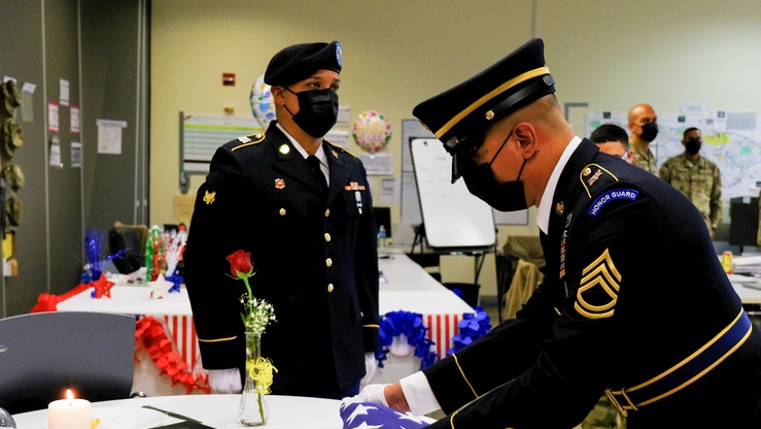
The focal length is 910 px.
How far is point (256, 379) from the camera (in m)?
1.88
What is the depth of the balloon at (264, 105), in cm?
543.0
